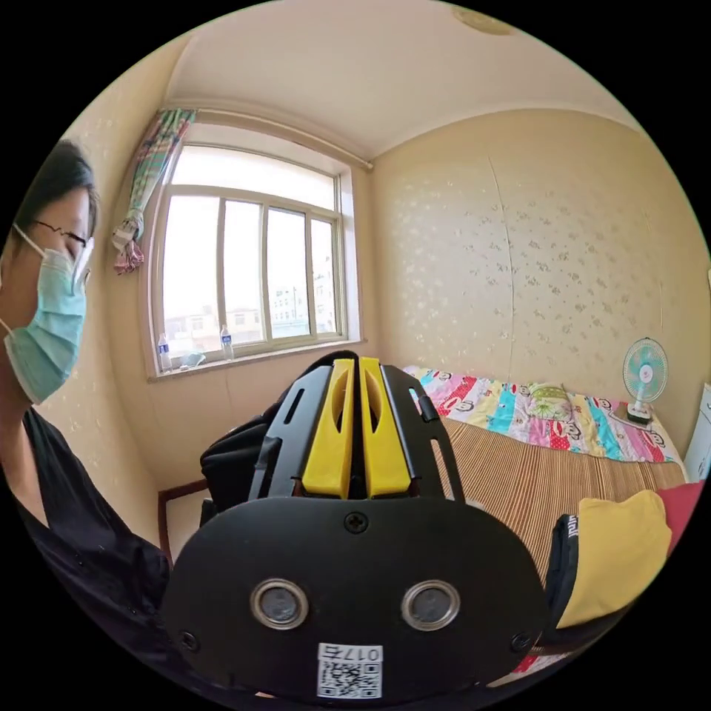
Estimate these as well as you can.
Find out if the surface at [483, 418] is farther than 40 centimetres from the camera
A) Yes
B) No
A
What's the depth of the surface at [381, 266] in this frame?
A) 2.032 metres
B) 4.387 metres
A
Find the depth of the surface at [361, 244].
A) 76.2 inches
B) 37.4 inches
A
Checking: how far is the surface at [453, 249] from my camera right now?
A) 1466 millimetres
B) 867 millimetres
A
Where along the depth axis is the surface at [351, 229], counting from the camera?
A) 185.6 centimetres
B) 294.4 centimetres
A
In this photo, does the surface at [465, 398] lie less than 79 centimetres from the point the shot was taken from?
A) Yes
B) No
B
